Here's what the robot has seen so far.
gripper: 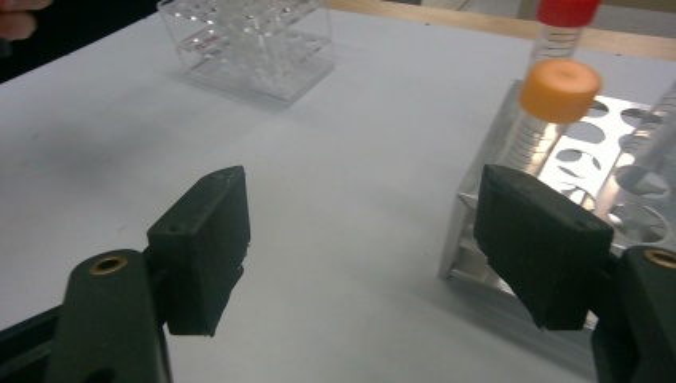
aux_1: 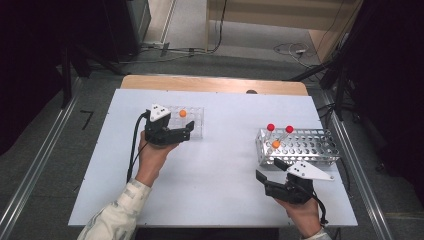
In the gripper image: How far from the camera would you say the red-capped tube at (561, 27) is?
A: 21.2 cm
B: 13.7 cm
B
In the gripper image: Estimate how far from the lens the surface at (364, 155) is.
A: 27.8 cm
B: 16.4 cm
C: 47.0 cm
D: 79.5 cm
A
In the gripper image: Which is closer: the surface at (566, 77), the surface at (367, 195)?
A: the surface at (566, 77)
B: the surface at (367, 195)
A
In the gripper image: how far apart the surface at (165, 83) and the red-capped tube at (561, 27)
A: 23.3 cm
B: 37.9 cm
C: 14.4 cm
B
